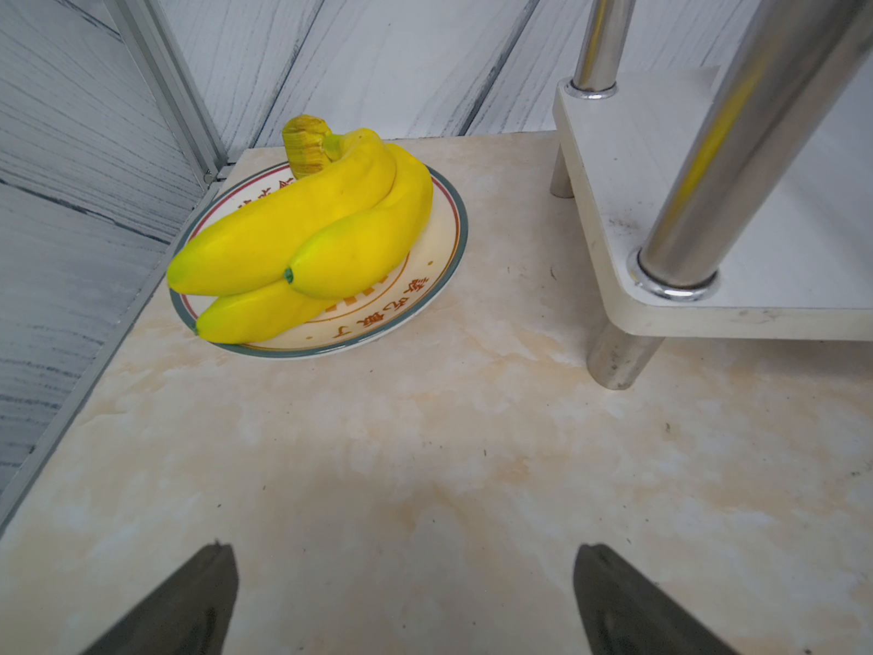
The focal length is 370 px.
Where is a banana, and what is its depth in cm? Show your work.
Location: (360, 246)
Edges: (346, 216), (399, 262)
Apparent size = sqrt((399 - 346)^2 + (262 - 216)^2) = 70 px
Actual size ≈ 3.5 cm
Distance = focal length * actual size / apparent size = 370 * 3.5 / 70 = 18.5 cm
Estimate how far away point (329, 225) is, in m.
0.183
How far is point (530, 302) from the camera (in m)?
0.223
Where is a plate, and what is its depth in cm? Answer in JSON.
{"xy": [367, 315], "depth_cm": 21.8}
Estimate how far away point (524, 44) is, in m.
0.313
